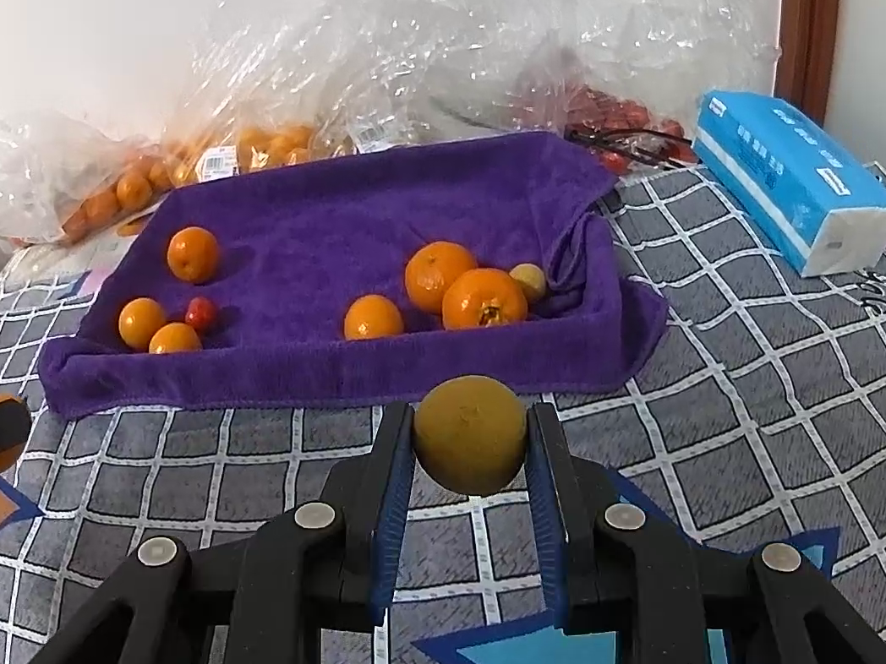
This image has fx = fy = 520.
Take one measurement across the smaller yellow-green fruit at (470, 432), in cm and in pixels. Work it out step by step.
Actual size: about 2.7 cm
Opposite edges: (470, 375), (470, 495)
Size in pixels = 495 - 375 = 120 px
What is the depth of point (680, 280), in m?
0.30
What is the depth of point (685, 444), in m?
0.21
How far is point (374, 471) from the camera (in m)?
0.09
